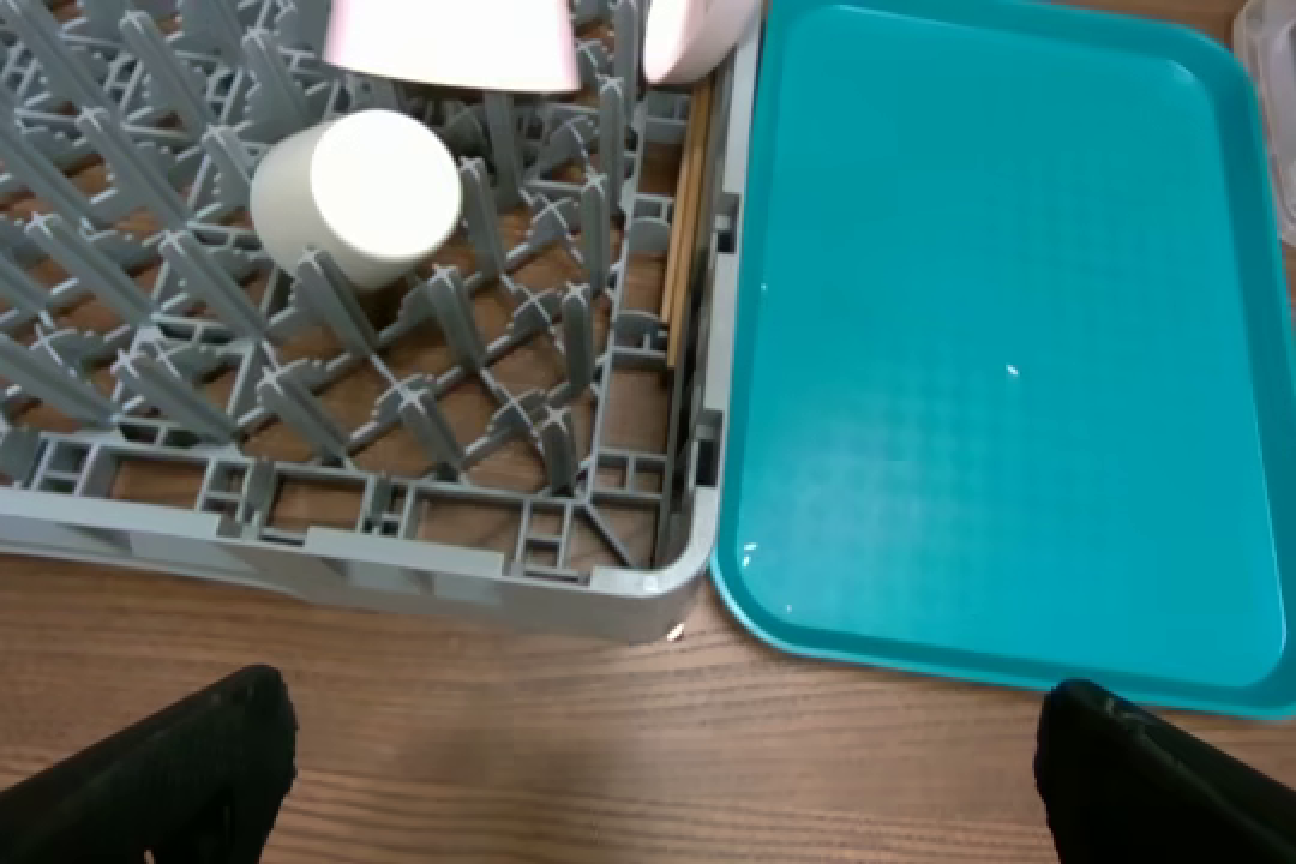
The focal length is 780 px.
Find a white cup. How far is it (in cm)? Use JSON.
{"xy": [356, 183], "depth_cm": 28.7}
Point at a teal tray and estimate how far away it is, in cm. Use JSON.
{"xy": [1021, 517], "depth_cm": 38.2}
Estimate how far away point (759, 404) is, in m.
0.390
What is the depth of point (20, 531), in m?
0.273
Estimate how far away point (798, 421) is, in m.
0.389
